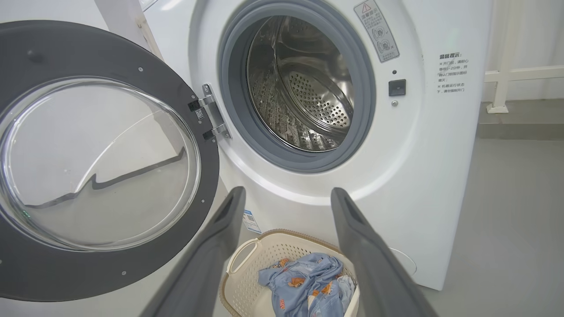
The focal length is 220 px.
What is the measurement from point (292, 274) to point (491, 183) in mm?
671

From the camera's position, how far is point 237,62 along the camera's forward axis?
442 millimetres

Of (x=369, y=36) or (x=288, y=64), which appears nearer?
(x=369, y=36)

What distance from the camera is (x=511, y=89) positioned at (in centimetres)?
79.5

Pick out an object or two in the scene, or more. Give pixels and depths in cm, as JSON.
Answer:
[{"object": "white railing", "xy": [520, 73], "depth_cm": 74.7}]

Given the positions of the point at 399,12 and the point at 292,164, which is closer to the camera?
the point at 399,12

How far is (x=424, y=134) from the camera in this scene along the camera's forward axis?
287mm

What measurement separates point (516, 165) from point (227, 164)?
3.035 ft

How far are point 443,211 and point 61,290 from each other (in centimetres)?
60.6

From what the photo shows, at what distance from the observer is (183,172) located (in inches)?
18.92

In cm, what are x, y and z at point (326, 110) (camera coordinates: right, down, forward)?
(14.9, -15.5, 70.0)

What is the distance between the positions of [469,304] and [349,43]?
53.6cm

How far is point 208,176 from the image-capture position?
517 mm

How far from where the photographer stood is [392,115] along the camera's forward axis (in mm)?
314

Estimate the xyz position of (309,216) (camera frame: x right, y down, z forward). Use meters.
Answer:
(0.068, 0.138, 0.518)

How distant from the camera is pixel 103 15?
1.176 meters

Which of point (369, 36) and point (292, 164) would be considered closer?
point (369, 36)

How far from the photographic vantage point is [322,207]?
476 millimetres
